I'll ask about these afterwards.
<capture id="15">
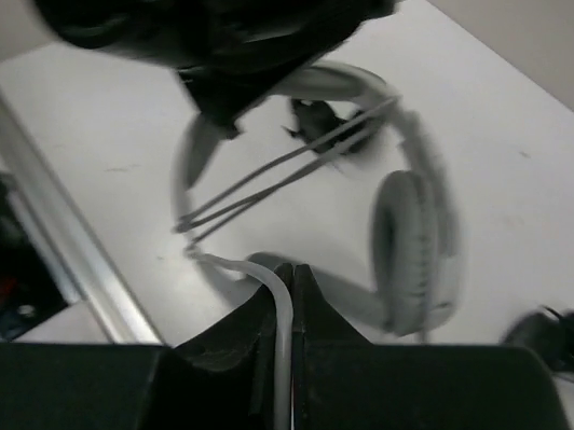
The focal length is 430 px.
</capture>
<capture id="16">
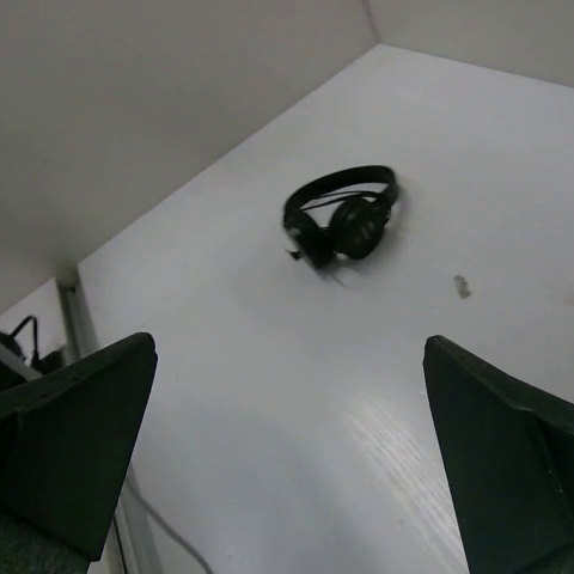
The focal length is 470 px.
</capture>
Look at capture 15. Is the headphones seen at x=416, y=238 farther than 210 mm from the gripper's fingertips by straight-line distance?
No

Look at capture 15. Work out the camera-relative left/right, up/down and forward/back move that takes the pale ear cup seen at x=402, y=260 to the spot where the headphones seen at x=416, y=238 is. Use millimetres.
Right by 8 mm, up by 15 mm, back by 7 mm

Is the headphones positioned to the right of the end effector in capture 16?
Yes

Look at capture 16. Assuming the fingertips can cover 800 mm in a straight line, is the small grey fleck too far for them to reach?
No

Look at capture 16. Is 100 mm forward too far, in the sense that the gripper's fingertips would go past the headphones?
No

